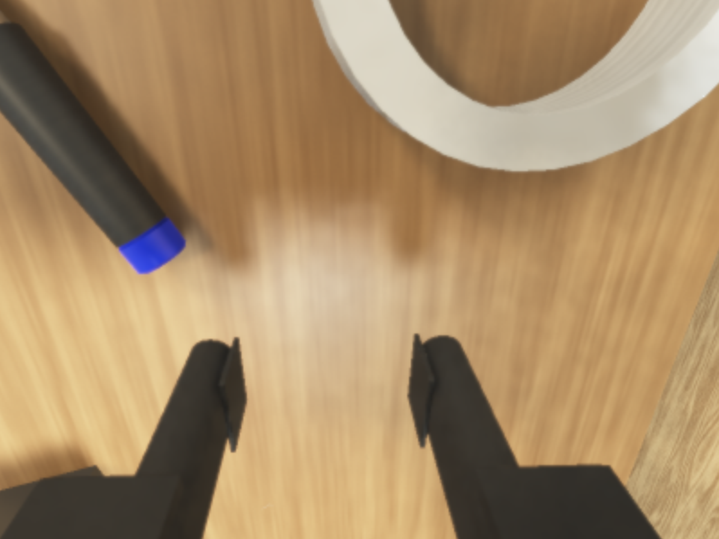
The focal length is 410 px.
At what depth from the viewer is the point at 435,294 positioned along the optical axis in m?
0.137

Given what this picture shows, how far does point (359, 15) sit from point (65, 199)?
0.306 feet

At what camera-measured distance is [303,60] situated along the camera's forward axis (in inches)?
4.02

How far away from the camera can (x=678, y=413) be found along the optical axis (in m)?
0.548

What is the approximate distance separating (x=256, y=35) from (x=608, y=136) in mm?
86

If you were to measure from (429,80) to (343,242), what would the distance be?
54 millimetres

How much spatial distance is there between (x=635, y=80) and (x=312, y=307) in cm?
10.1

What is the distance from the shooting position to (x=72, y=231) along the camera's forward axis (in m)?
0.114

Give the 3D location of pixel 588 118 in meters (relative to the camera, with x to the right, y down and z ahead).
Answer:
(0.050, -0.033, 0.093)

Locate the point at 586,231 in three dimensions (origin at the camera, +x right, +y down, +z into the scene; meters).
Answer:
(0.070, -0.012, 0.133)

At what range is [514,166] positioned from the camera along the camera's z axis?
0.096m

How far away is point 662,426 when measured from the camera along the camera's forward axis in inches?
22.63

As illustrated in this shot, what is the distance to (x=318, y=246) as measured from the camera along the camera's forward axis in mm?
124

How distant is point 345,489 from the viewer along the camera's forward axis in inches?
6.82
